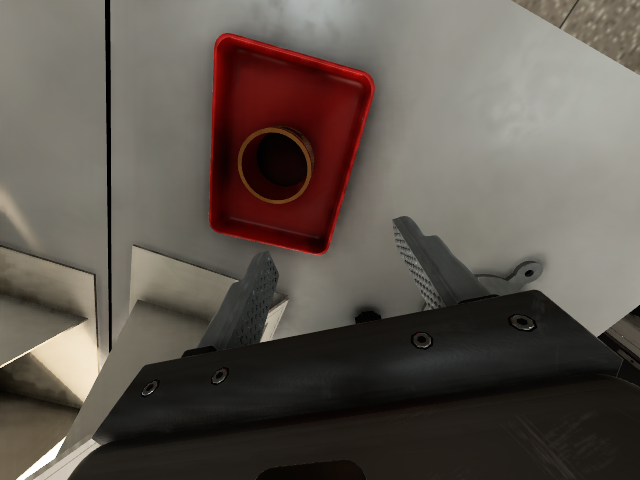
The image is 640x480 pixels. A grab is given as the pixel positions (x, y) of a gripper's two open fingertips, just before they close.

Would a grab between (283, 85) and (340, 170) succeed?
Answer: No

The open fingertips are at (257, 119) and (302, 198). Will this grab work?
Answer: Yes

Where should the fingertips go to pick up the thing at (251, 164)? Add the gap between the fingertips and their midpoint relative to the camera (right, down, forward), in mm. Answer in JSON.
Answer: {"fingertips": [[247, 124], [311, 195]], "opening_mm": 80, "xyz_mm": [-34, -70, 218]}

